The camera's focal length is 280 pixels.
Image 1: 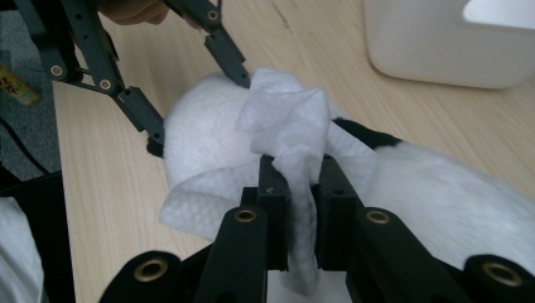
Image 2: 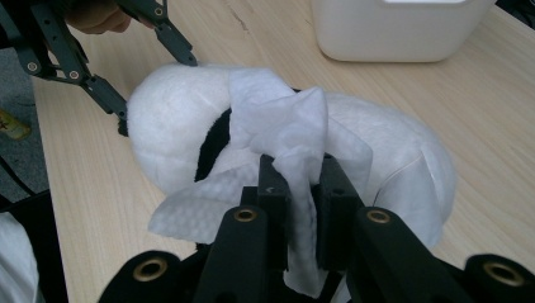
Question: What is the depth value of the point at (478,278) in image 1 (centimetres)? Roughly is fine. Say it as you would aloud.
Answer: five centimetres

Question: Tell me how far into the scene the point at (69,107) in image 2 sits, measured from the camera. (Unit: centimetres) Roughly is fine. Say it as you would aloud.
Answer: thirty-one centimetres

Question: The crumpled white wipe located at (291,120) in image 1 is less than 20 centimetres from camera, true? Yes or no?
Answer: yes

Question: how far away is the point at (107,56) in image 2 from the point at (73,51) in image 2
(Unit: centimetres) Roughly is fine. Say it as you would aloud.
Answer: nineteen centimetres

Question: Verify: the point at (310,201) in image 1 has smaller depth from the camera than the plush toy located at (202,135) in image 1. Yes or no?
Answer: yes

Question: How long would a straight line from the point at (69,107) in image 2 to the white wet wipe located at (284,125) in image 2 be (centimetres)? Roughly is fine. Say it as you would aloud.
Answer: thirty-one centimetres

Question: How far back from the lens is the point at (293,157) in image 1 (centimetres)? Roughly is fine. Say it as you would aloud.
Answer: nine centimetres

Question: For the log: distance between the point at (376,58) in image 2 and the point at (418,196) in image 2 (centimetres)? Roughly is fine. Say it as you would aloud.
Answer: twenty-six centimetres

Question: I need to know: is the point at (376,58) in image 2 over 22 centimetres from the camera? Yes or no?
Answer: yes

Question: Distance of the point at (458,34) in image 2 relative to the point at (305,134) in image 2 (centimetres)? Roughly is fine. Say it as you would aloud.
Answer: thirty centimetres

